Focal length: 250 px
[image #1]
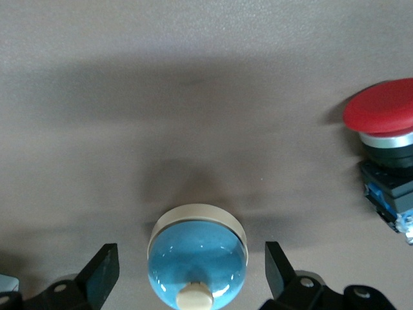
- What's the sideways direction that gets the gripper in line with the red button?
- right
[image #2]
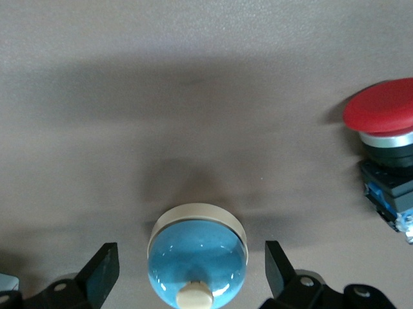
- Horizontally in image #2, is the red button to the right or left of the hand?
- right
